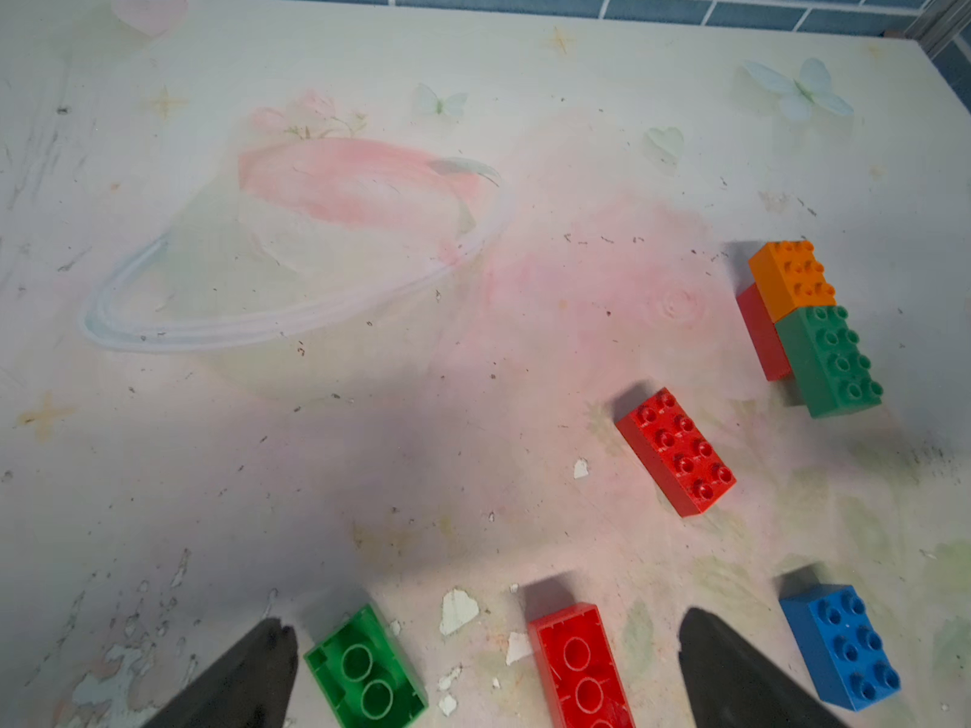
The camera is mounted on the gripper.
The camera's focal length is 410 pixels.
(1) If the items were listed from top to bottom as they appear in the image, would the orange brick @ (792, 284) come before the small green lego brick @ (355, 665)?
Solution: yes
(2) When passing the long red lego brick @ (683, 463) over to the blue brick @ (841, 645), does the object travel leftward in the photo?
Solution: no
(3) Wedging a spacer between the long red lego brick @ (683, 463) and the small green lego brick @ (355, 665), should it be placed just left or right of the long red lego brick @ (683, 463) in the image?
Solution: left
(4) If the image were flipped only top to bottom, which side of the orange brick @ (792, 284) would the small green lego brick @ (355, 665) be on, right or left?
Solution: left
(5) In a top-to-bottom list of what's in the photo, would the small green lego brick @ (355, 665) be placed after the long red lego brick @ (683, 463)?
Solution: yes
